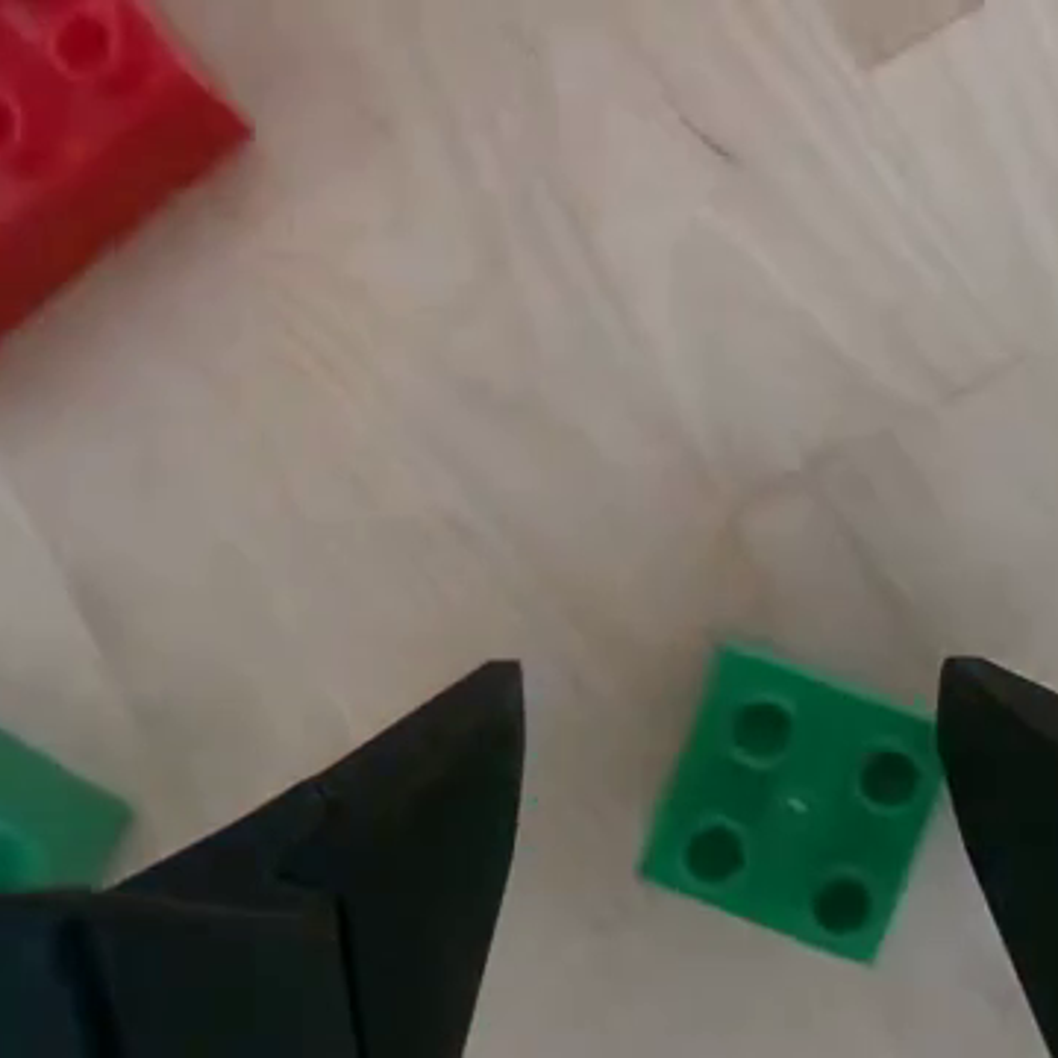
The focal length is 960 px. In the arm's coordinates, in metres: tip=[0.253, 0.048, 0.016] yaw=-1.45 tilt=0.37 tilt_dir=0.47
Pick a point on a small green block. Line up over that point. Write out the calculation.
Small green block: at (800, 800)
Spot straight below the gripper: (733, 683)
Gap right in the picture ≈ 0.008 m
Gap up in the picture ≈ -0.014 m
Picture right, in the arm's axes = (cos(yaw), sin(yaw)) = (cos(-1.45), sin(-1.45)) = (0.121, -0.993)
Picture up, in the arm's axes = (-sin(yaw), cos(yaw)) = (0.993, 0.121)
Move = gap right · picture right + gap up · picture up = 0.008 · (0.121, -0.993) + (-0.014) · (0.993, 0.121) = (-0.013, -0.010) m
Goal = tip + move = (0.253, 0.048) + (-0.013, -0.010) = (0.240, 0.038) m
Distance to move = √((-0.013)² + (-0.010)²) = 0.016 m
Lined up to begin with (within 0.02 m)? 0.016 < 0.02, so yes
